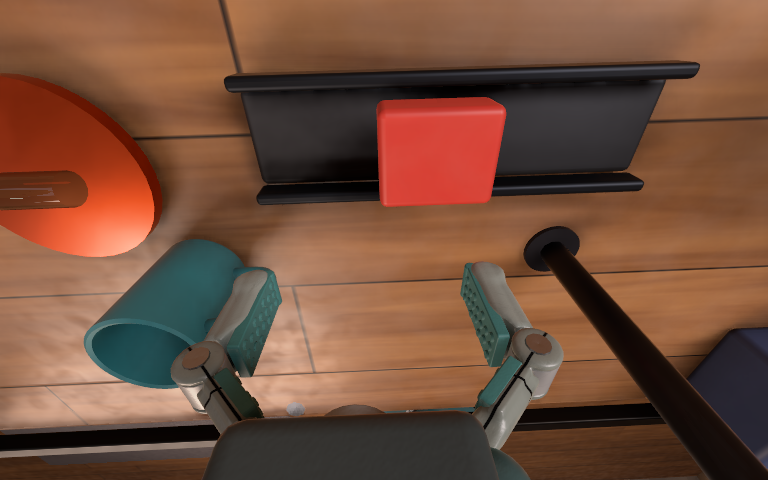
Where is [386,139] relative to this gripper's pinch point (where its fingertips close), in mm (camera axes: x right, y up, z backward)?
(6, 63, -26)

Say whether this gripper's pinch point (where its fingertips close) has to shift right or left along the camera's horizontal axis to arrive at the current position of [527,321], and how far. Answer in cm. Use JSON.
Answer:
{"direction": "right", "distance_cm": 4.8}

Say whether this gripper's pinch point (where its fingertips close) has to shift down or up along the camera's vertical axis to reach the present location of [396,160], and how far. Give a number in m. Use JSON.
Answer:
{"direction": "up", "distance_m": 0.054}

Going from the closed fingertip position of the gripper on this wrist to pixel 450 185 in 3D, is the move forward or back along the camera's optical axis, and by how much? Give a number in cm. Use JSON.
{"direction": "forward", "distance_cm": 4.0}

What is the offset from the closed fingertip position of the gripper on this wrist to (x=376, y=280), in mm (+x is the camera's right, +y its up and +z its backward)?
(-2, -20, -154)

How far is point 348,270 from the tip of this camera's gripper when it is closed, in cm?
14.9

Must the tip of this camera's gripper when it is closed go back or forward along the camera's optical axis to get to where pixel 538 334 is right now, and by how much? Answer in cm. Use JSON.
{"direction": "back", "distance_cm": 3.4}

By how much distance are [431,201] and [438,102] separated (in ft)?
0.158

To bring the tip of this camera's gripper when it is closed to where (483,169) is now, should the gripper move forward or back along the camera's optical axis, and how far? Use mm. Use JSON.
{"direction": "forward", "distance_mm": 36}

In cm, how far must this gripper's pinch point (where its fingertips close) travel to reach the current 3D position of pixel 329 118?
11.3

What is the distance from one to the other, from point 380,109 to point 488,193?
7.0cm

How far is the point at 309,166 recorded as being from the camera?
0.201m

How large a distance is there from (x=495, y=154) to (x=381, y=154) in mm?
56

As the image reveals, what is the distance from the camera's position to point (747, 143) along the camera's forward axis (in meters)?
0.215

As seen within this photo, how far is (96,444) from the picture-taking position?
380mm

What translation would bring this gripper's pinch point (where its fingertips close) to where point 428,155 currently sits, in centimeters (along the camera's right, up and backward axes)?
(2.7, 5.7, -3.1)

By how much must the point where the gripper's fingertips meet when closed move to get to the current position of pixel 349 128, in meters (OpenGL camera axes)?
(-0.016, 0.083, -0.069)

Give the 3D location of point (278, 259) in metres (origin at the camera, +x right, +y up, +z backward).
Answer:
(-0.087, -0.016, -0.256)

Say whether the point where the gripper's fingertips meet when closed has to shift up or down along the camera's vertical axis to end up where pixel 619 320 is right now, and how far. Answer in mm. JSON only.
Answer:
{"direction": "down", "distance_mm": 32}

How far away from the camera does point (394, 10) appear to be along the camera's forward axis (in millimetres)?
167
